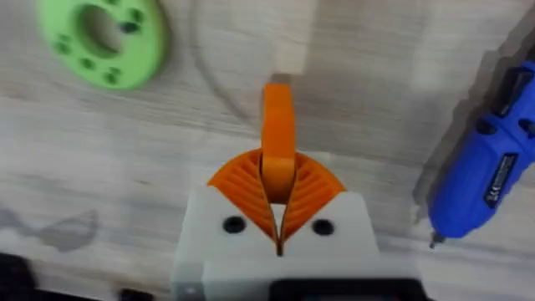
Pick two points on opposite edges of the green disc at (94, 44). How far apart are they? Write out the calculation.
True size ≈ 8.7 cm
Edge pixels: (48, 44), (165, 44)
Apparent size = 165 − 48 = 117 px
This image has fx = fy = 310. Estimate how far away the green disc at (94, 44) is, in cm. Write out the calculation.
Distance = focal length × true size ÷ apparent size = 310 × 8.7 ÷ 117 = 23.1 cm
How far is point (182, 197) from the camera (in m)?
0.33
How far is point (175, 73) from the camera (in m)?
0.25
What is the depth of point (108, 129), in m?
0.29
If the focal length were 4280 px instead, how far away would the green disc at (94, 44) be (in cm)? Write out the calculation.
Distance = focal length × true size ÷ apparent size = 4280 × 8.7 ÷ 117 = 318.3 cm
